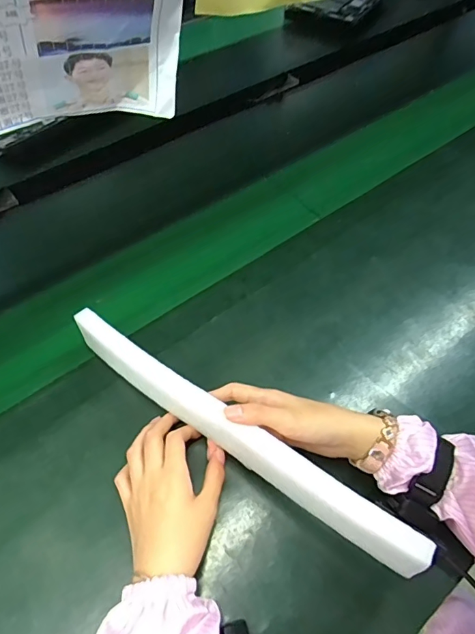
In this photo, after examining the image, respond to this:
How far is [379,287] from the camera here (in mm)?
557

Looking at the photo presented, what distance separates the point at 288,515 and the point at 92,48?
0.405m

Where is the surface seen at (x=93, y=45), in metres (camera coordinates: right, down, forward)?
(-0.092, -0.172, 0.276)

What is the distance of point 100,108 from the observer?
0.319m

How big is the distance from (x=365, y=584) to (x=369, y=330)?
26.3cm

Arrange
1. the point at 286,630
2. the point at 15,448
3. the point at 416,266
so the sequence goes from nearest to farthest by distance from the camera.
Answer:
1. the point at 286,630
2. the point at 15,448
3. the point at 416,266

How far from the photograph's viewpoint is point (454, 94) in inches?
31.21

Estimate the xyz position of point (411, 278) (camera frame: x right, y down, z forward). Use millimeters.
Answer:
(227, -50, 566)

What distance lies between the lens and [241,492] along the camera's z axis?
41.8cm

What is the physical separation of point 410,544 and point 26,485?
337mm

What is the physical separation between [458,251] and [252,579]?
0.473 m

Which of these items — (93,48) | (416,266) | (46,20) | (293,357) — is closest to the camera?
(46,20)

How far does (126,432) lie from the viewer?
0.436 m

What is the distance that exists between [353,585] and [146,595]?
182 mm

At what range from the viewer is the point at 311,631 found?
357mm

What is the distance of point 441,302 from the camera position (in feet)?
1.799

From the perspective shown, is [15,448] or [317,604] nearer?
[317,604]

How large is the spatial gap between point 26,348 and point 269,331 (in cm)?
28.3

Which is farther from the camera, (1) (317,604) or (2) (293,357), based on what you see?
(2) (293,357)

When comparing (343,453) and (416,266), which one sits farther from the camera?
(416,266)

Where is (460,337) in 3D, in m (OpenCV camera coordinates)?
(0.268, 0.025, 0.523)

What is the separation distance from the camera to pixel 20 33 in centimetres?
24.9

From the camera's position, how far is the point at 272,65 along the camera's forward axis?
106.6 cm
